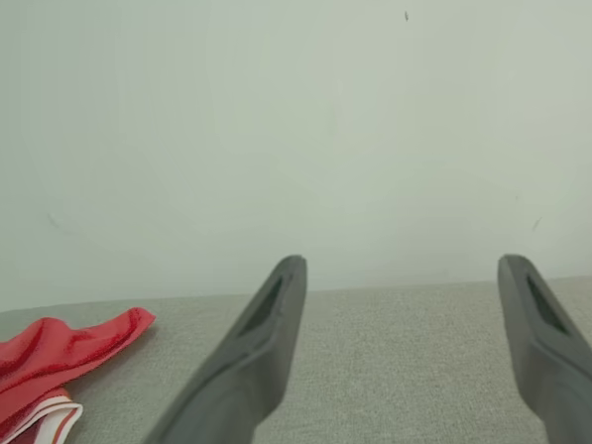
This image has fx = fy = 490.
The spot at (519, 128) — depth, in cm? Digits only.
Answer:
51.4
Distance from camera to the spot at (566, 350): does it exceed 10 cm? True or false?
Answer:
False.
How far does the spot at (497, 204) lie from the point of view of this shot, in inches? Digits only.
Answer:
21.5
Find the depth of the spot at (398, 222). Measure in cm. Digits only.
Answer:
55.8
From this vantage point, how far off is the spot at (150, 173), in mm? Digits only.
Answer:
550
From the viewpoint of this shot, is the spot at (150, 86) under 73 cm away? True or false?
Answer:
True.
